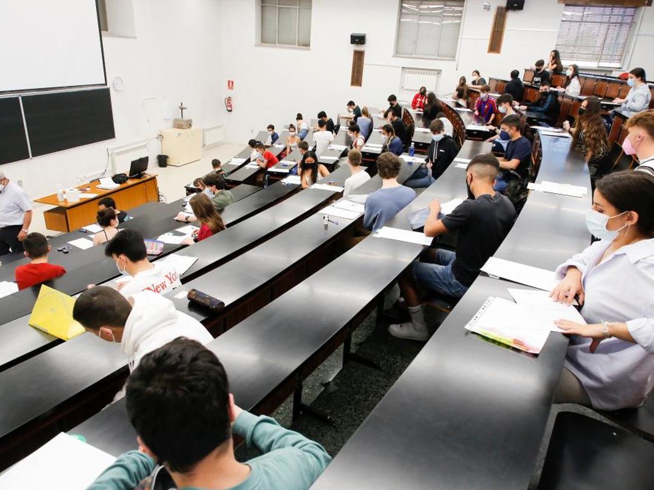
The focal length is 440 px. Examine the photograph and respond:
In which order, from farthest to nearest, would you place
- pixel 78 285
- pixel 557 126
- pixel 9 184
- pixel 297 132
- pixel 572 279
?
pixel 297 132 → pixel 557 126 → pixel 9 184 → pixel 78 285 → pixel 572 279

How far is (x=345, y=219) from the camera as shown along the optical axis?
425 centimetres

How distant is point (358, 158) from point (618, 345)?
4.15 meters

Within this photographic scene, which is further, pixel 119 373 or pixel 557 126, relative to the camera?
pixel 557 126

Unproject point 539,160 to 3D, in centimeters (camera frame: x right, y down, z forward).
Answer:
(240, -95, 487)

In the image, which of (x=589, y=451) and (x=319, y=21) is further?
(x=319, y=21)

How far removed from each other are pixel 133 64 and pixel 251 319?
10.7 metres

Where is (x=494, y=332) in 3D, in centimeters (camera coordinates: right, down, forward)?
(71, 37, 183)

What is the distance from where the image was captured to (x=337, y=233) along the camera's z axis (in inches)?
154

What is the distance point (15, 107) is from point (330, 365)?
804 centimetres

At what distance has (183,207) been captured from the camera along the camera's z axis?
274 inches

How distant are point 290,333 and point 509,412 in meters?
1.15

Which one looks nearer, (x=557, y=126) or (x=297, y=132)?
(x=557, y=126)

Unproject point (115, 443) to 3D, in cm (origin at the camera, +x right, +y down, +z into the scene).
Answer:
(-78, 73, 163)

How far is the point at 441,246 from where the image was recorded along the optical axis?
435 centimetres

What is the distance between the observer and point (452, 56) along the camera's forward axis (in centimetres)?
1238

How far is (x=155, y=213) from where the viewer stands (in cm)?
680

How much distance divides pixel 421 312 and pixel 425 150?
5222 millimetres

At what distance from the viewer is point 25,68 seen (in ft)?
26.4

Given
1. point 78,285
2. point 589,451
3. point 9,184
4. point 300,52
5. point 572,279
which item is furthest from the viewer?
point 300,52

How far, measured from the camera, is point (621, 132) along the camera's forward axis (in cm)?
581

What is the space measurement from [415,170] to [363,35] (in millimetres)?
8214

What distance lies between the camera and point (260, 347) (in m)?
2.15
